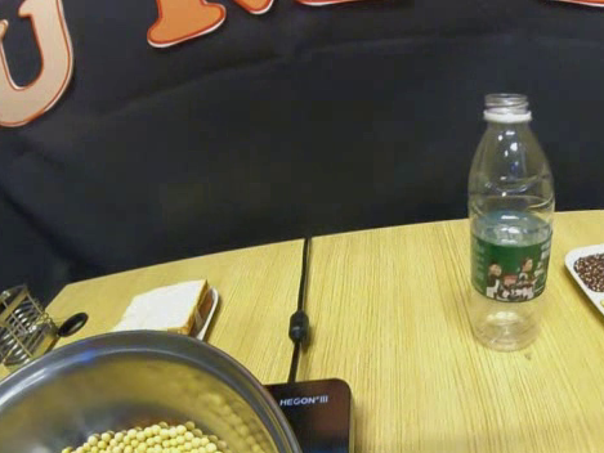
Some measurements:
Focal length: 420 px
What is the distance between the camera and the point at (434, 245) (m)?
Around 0.464m
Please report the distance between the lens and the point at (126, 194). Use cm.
Around 60.0cm
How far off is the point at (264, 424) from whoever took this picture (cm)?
Around 14.0cm
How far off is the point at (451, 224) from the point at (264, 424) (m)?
Around 0.433m
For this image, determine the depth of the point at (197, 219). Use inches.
Around 24.2in
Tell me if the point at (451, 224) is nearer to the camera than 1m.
Yes
